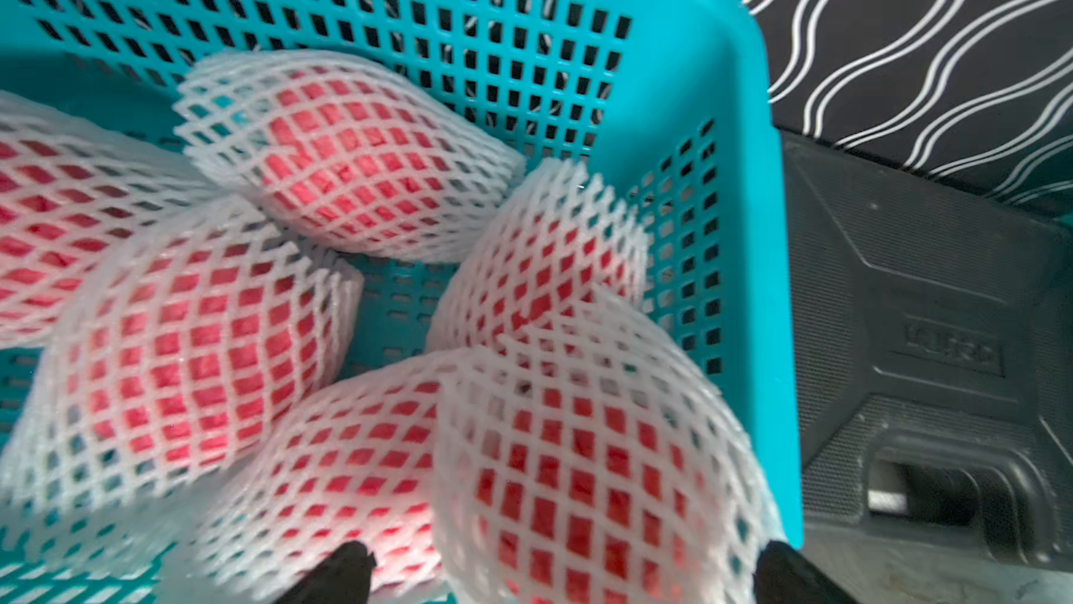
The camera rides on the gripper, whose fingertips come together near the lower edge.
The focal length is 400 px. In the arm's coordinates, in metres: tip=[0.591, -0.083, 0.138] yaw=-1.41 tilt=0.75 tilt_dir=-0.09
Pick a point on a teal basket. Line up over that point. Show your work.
Teal basket: at (624, 83)
Spot straight below the gripper: (561, 562)
Error right in the image: about 0.036 m
Error up in the image: about 0.174 m
Image right, in the arm's axes = (cos(yaw), sin(yaw)) = (cos(-1.41), sin(-1.41)) = (0.160, -0.987)
Image up, in the arm's axes = (-sin(yaw), cos(yaw)) = (0.987, 0.160)
Move = error right * image right + error up * image up = 0.036 * (0.160, -0.987) + 0.174 * (0.987, 0.160) = (0.177, -0.008) m
Goal = tip + move = (0.591, -0.083) + (0.177, -0.008) = (0.768, -0.091) m
Distance to move = sqrt(0.177^2 + (-0.008)^2) = 0.177 m
Already lined up (within 0.02 m)? 0.177 >= 0.02, so no
